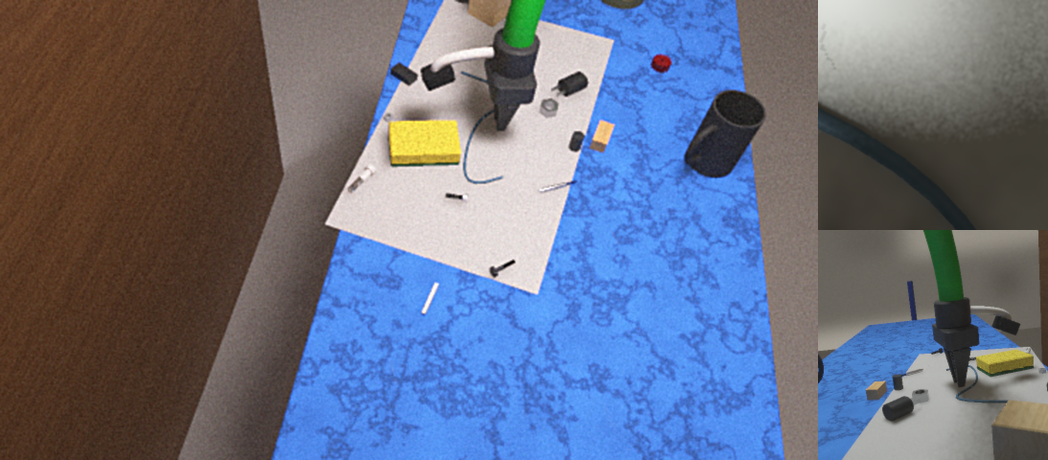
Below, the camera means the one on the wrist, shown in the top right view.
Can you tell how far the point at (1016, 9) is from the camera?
88mm

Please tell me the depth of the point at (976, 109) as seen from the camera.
99mm

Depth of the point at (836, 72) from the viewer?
93mm

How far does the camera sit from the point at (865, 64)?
92mm

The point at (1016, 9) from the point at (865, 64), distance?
33mm

